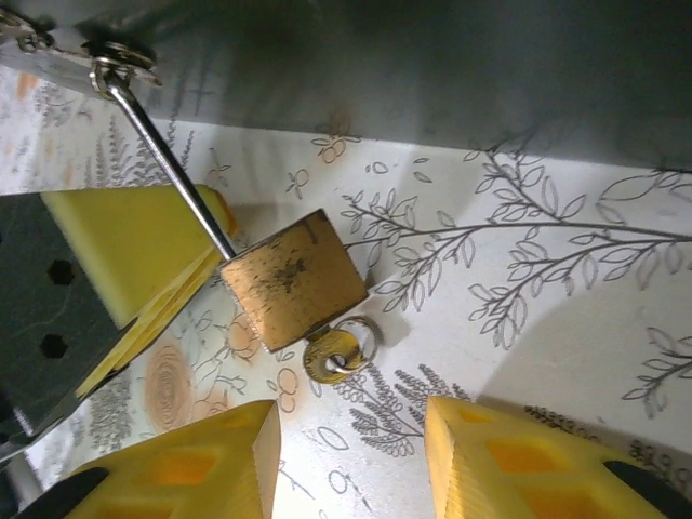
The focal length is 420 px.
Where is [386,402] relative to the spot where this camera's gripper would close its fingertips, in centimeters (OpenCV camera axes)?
(0.8, 0.1, 1.4)

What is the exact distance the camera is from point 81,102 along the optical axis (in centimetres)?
28.2

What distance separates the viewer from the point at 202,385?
160 mm

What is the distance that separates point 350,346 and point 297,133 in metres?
0.073

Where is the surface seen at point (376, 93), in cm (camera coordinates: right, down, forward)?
(0.5, -3.2, 8.3)

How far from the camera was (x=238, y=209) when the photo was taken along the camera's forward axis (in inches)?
6.14

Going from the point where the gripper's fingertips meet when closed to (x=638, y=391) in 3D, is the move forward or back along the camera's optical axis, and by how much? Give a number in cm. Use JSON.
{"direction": "back", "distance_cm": 1.9}

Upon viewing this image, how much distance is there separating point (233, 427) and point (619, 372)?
0.235 ft

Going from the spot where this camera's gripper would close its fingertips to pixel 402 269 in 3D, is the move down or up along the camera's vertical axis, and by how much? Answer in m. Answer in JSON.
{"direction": "up", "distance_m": 0.033}

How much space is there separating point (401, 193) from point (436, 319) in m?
0.034

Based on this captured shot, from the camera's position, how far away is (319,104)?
0.100m

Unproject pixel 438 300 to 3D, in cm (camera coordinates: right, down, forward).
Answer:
(2.1, 1.0, 10.1)

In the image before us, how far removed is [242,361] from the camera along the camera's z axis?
14.6cm

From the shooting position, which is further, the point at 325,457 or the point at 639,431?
the point at 325,457

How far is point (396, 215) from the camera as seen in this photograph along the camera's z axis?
4.37 inches

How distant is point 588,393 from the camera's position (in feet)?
0.260

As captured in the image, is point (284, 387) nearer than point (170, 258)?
No

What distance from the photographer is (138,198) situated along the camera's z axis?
103 millimetres

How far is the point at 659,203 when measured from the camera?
0.075m

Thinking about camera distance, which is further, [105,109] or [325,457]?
[105,109]

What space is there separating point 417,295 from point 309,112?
5.5cm

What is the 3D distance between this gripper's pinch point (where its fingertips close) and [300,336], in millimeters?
23

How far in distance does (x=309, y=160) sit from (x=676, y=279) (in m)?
0.099

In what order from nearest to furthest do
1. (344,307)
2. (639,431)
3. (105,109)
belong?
1. (639,431)
2. (344,307)
3. (105,109)

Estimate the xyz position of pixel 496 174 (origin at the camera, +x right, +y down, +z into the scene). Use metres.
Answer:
(0.033, -0.019, 0.095)

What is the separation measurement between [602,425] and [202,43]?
4.18 inches

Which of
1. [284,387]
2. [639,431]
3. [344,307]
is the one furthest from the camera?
[284,387]
